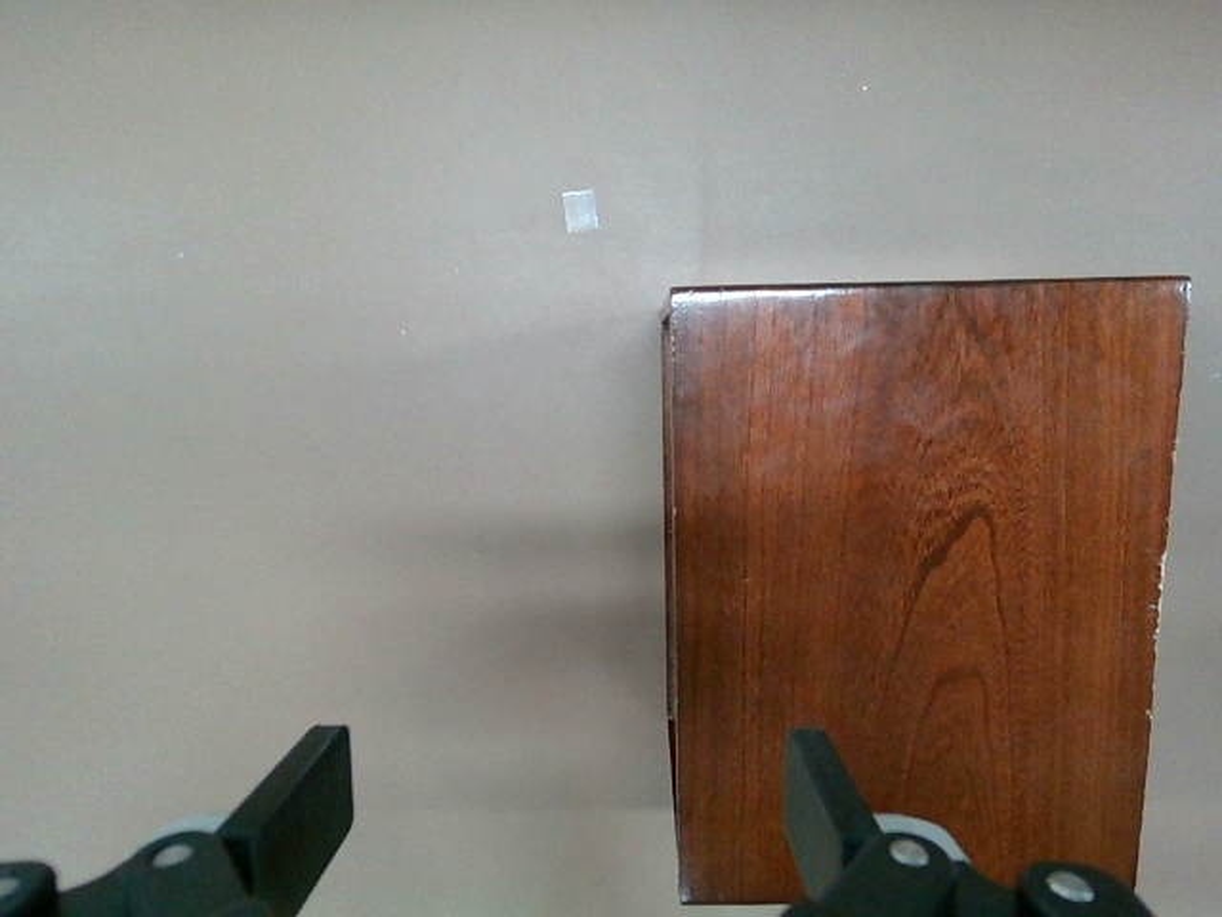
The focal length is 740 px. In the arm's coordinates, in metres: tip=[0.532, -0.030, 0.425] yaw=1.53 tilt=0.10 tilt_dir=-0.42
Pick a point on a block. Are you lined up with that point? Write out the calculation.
Block: pixel (919, 472)
Where the gripper would land: (623, 449)
Error right in the image ~ 0.156 m
Error up in the image ~ 0.017 m, ignoring height (the point only appears below the landing spot because of the viewpoint)
Image right, in the arm's axes = (cos(yaw), sin(yaw)) = (cos(1.53), sin(1.53)) = (0.041, 0.999)
Image up, in the arm's axes = (-sin(yaw), cos(yaw)) = (-0.999, 0.041)
Move = error right * image right + error up * image up = 0.156 * (0.041, 0.999) + 0.017 * (-0.999, 0.041) = (-0.011, 0.157) m
New position = tip + move = (0.532, -0.030) + (-0.011, 0.157) = (0.521, 0.127) m
Distance to move = sqrt((-0.011)**2 + 0.157**2) = 0.157 m
Lined up (within 0.02 m)? 0.157 >= 0.02, so no
